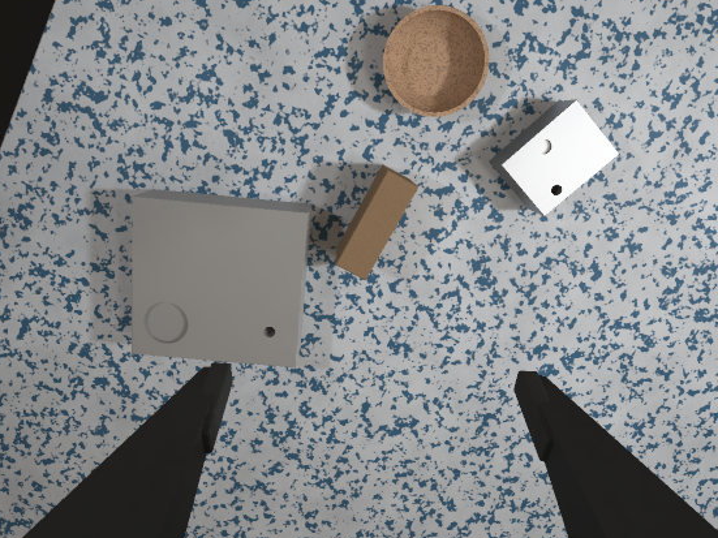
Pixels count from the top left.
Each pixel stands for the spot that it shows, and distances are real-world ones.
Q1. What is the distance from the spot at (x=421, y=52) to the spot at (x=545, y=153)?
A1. approximately 12.8 cm

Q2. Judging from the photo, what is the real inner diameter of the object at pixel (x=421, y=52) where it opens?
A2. approximately 7.5 cm

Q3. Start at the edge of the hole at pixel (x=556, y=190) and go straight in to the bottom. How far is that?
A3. approximately 1.4 cm

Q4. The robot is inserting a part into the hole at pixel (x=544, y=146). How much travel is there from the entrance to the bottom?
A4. approximately 0.3 cm

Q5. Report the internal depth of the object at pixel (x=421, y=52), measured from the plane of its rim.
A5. approximately 2.6 cm

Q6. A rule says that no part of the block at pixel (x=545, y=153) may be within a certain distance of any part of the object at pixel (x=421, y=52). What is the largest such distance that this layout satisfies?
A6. approximately 5.3 cm

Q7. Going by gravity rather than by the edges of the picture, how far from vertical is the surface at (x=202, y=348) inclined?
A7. approximately 90°

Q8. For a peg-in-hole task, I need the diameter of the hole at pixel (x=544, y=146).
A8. approximately 1.2 cm

